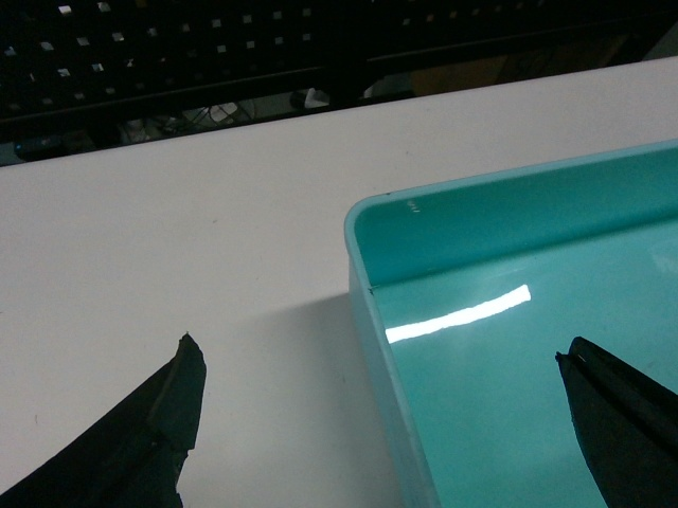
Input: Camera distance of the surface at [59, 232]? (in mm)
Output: Roughly 267 mm
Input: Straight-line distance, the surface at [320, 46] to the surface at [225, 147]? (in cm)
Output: Roughly 34.5 cm
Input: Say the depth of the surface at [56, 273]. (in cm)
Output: Roughly 25.6 cm
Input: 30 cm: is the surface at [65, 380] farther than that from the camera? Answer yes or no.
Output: No
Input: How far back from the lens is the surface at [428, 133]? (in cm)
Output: Roughly 32.7 cm
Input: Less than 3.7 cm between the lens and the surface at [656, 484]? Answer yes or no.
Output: No
